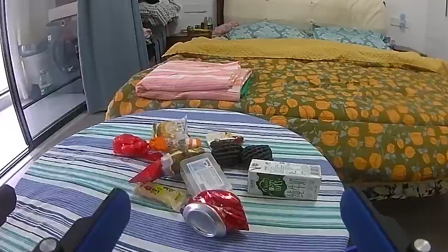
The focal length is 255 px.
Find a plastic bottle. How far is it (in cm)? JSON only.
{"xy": [162, 143], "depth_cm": 47.4}
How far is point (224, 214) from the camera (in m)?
0.315
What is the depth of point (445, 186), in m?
0.705
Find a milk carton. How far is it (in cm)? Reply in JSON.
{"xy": [284, 178], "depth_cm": 39.4}
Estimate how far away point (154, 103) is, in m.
0.788
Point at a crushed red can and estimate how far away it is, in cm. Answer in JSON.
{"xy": [216, 212], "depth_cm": 30.9}
